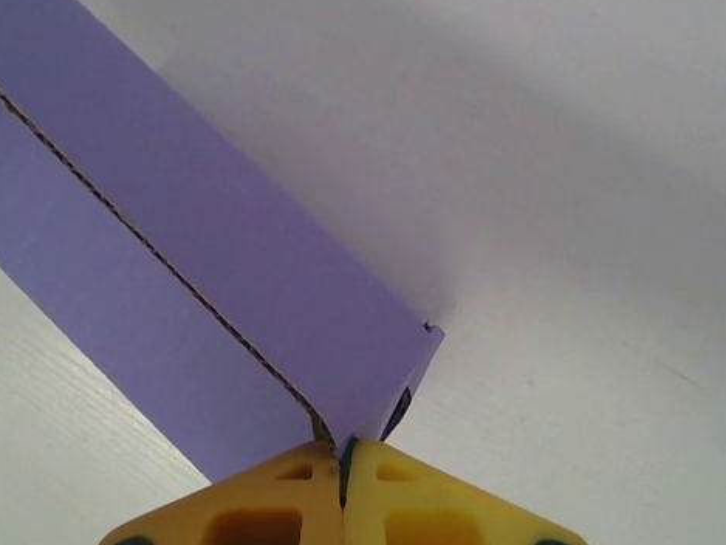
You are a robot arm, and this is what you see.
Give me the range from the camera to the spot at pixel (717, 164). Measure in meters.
0.218
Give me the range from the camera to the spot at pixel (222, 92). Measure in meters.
0.235
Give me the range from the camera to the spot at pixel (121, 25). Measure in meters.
0.238
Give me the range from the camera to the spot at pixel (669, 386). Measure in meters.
0.221
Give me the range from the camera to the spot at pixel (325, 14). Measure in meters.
0.231
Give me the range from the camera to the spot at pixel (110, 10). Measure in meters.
0.238
